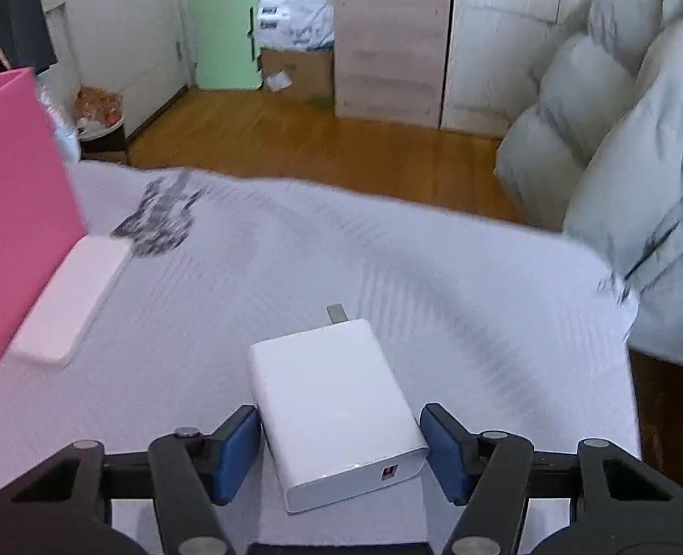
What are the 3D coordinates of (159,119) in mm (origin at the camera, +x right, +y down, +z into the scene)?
(-889, -793, 2064)

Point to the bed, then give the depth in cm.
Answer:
(407, 279), 22.1 cm

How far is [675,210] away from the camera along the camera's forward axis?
0.504 meters

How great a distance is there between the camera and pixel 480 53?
63.26 inches

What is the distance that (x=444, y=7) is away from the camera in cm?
152.5

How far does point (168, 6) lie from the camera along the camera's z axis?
192.5 centimetres

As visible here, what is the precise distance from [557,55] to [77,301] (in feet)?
2.793

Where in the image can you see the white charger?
(334, 409)

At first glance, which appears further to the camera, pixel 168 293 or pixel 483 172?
pixel 483 172

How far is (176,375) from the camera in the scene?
182 mm

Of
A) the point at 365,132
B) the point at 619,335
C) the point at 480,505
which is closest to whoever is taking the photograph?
the point at 480,505

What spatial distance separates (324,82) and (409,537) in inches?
82.70

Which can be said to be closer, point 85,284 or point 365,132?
point 85,284

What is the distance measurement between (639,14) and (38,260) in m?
0.777

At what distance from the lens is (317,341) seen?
5.87 inches

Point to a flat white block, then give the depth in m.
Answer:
[74,300], 0.208 m

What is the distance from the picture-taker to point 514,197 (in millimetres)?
840

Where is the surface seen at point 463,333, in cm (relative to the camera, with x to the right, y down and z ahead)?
(5.4, 2.4, 19.8)

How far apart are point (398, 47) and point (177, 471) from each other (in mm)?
1902

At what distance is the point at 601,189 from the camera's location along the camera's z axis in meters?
0.498
